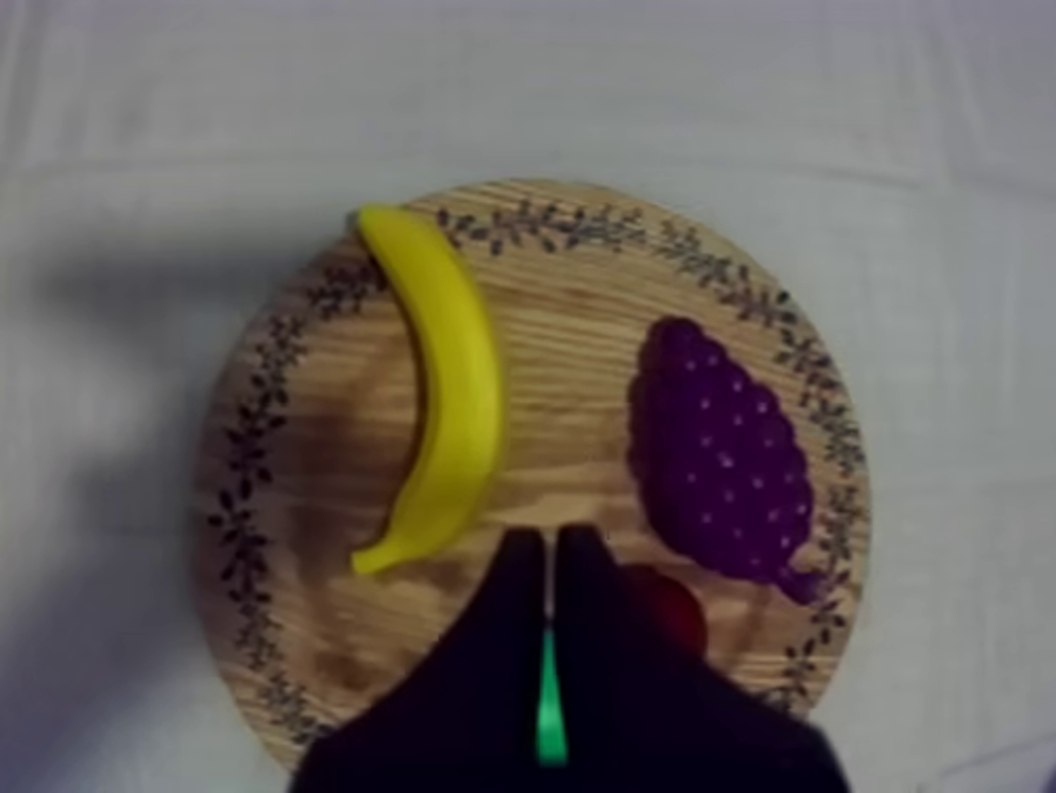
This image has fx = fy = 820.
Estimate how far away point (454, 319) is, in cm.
33.0
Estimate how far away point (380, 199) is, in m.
0.38
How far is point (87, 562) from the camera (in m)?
0.34
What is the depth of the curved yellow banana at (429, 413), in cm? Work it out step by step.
Actual size ≈ 14.1 cm
Edge pixels: (428, 554), (432, 225)
Size in the image = √((432 − 428)² + (554 − 225)²) = 329 px
Distance from the camera = focal length × actual size ÷ size in the image = 820 × 14.1 ÷ 329 = 35.1 cm
